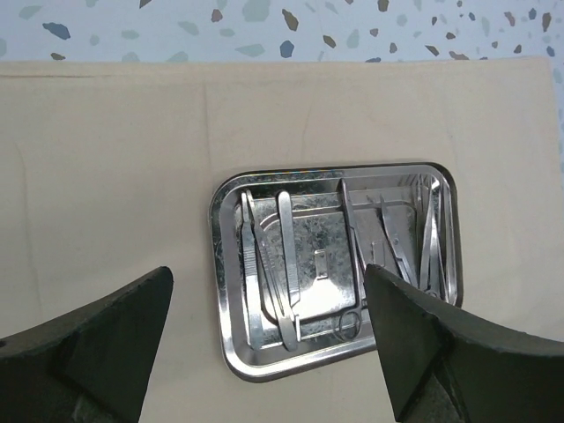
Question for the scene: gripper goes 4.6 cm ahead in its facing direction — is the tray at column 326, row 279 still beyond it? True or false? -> True.
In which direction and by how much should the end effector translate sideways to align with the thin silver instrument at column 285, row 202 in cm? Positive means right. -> +0.7
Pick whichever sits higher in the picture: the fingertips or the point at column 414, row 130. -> The point at column 414, row 130.
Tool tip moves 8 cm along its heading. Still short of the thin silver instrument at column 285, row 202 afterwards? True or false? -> True.
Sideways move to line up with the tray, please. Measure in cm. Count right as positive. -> +4.2
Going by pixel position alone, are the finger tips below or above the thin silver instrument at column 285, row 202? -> Below.
